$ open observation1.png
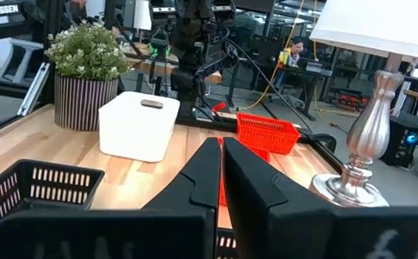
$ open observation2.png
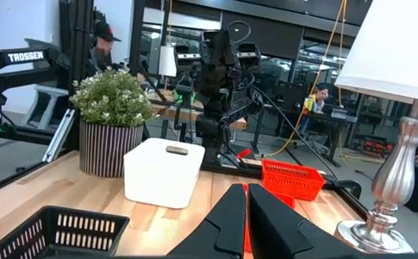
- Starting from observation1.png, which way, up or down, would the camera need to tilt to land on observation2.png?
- up
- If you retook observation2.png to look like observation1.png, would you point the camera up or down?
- down
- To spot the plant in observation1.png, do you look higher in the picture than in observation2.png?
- yes
